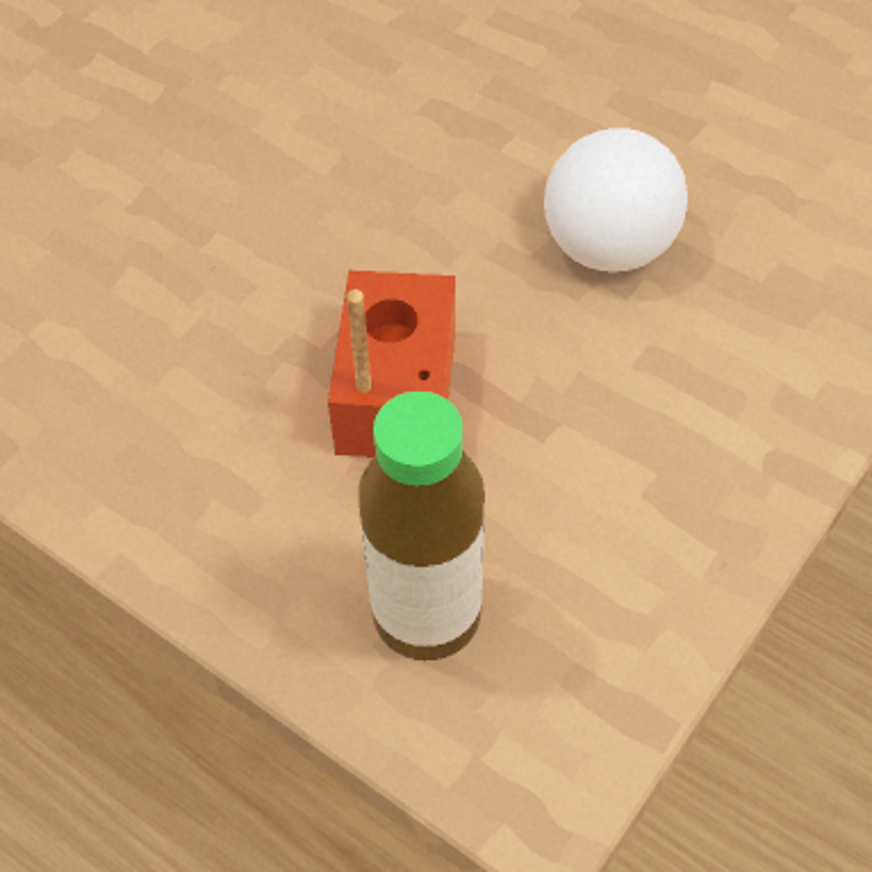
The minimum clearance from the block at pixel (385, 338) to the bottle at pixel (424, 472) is 0.051 m.
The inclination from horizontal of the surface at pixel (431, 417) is 0 degrees.
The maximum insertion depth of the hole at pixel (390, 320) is 0.018 m.
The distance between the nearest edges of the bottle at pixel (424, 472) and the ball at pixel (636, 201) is 0.161 m.
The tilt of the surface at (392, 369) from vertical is 90 degrees.
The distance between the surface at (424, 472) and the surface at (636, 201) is 0.226 m.
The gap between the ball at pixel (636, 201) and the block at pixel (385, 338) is 0.058 m.
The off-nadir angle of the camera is 33 degrees.
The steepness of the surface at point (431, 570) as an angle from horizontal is 90 degrees.
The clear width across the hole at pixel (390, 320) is 0.024 m.
